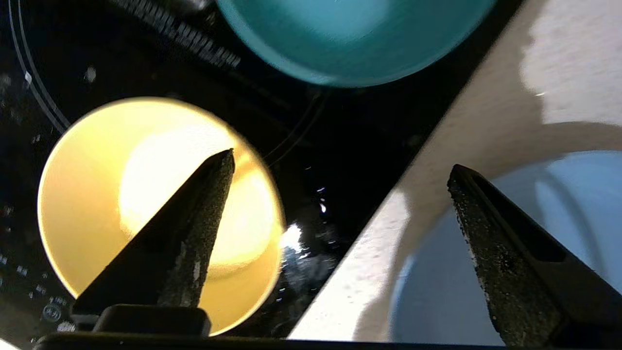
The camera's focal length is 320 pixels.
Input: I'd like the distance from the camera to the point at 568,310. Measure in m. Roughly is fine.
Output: 0.06 m
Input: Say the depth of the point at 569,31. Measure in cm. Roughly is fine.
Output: 16 cm
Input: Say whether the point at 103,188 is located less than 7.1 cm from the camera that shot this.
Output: no
